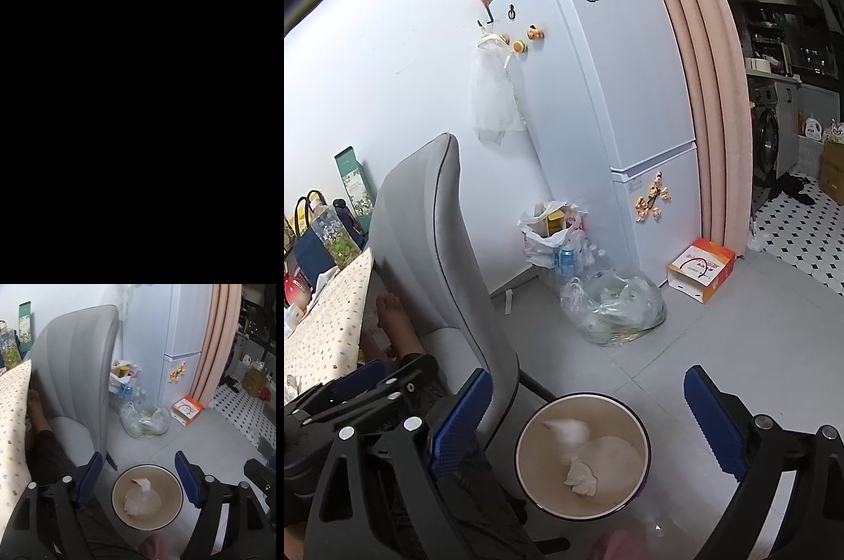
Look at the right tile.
In camera coordinates, the bin at [583, 452] has a depth of 22.2 inches.
Comparing the white scrap at [568, 433] and the spot at pixel [678, 333], the smaller distance from the camera belongs to the white scrap at [568, 433].
For the spot at pixel [699, 188] versus the spot at pixel [784, 193], closer to the camera is the spot at pixel [699, 188].
The depth at the spot at pixel [647, 161] is 31.0 inches.
The distance between the camera and the spot at pixel [704, 125] comes out to 31.4 inches.
The estimated depth of the spot at pixel [491, 111] from the camera is 36.1 inches.
The spot at pixel [782, 435] has a depth from the camera of 1.9 inches.
